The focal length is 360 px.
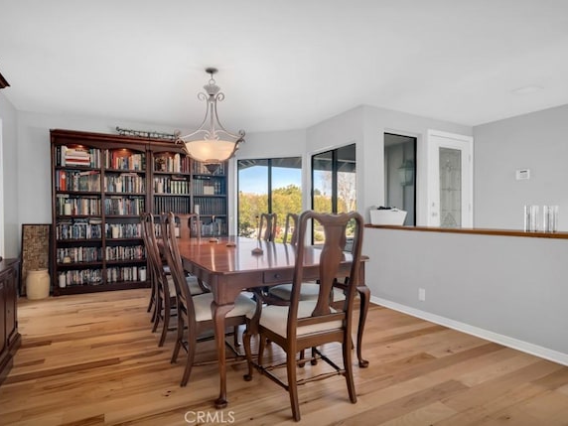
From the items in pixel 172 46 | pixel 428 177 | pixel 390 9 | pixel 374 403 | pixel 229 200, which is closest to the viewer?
pixel 374 403

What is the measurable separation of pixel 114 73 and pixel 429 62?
300 centimetres

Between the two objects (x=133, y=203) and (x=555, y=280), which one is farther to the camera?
(x=133, y=203)

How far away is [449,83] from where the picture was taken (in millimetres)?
3838

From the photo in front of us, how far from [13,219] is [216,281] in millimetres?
4078

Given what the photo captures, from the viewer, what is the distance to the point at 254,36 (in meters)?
2.78

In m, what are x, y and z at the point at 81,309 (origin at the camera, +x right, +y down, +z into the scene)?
(-2.30, 1.09, 4.05)

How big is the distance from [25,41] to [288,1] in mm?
2140

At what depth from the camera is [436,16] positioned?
2512 millimetres

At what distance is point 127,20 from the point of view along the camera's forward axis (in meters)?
2.51

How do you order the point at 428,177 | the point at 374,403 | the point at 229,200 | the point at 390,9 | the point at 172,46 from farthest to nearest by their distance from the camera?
the point at 229,200, the point at 428,177, the point at 172,46, the point at 390,9, the point at 374,403

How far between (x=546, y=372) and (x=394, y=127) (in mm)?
3260

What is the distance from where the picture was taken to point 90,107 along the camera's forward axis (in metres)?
4.65

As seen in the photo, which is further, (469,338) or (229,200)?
(229,200)

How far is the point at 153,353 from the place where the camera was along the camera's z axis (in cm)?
279

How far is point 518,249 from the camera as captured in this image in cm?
289

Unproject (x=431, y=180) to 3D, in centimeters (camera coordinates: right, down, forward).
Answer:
(211, -47, 513)

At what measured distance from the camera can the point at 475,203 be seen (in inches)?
220

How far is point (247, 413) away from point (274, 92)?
10.8ft

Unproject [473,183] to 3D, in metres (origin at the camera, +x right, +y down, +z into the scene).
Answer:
(2.94, -0.46, 5.58)

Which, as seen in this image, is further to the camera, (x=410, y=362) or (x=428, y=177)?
(x=428, y=177)

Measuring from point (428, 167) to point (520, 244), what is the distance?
7.85 feet

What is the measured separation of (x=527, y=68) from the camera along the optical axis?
11.2ft
